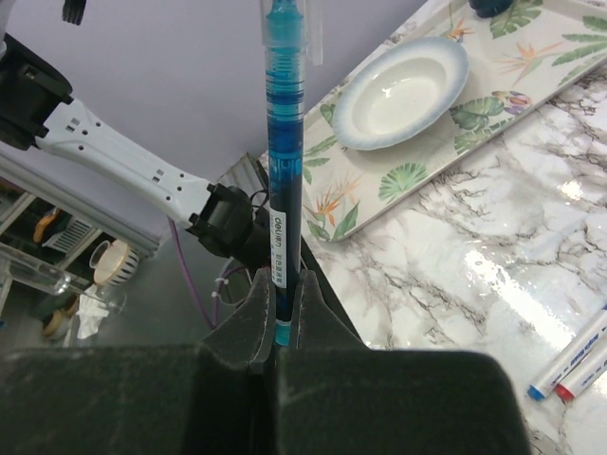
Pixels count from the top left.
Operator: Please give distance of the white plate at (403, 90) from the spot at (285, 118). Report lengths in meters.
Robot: 0.534 meters
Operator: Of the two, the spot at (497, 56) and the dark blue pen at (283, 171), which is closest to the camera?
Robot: the dark blue pen at (283, 171)
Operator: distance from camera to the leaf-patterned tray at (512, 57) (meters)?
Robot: 0.496 meters
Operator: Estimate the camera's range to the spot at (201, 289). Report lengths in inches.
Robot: 25.8 inches
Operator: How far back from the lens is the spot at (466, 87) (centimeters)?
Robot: 51.9 centimeters
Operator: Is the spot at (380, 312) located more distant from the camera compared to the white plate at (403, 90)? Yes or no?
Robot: no
